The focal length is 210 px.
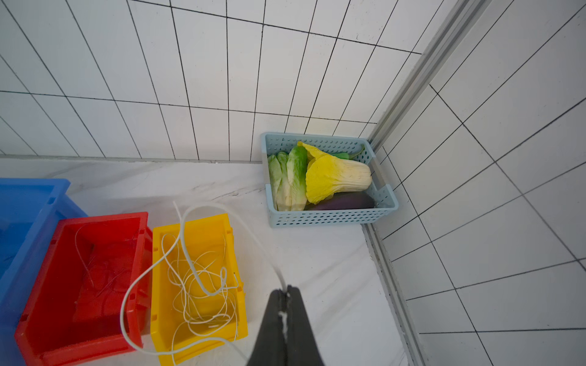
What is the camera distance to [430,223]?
1.405ft

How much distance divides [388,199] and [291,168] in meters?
0.238

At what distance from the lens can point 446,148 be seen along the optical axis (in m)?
0.395

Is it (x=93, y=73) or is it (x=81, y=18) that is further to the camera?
(x=93, y=73)

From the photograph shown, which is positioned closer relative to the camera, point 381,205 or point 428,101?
point 428,101

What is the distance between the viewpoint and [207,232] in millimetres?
383

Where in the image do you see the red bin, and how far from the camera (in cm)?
(104, 218), 32.8 cm

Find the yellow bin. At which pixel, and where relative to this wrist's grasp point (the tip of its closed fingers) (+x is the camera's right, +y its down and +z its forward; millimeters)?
(203,226), offset (-145, 21, 269)

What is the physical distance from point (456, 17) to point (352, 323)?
53.1 centimetres

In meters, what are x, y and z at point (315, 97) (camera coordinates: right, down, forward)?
(0.065, -0.173, 0.440)

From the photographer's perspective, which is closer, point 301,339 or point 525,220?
point 301,339

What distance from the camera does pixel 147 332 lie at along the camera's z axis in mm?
323

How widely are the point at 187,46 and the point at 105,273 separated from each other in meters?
0.385

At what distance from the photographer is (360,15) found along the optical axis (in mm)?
333

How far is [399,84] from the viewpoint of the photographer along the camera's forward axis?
44.5 centimetres

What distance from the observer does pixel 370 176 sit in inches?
20.12

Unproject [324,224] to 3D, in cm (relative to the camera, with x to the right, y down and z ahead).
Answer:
(9.4, 9.0, 48.0)

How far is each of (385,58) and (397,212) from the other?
0.322 meters

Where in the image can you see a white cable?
[180, 241]

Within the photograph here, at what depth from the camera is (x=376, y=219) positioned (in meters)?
0.497
